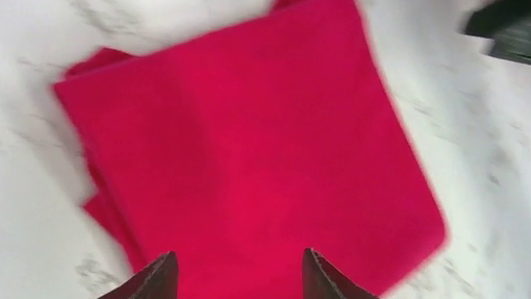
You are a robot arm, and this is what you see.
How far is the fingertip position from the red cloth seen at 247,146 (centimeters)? 13.7 cm from the fingertips.
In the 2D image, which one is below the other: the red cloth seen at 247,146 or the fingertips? The fingertips appear below the red cloth seen at 247,146 in the 2D image.
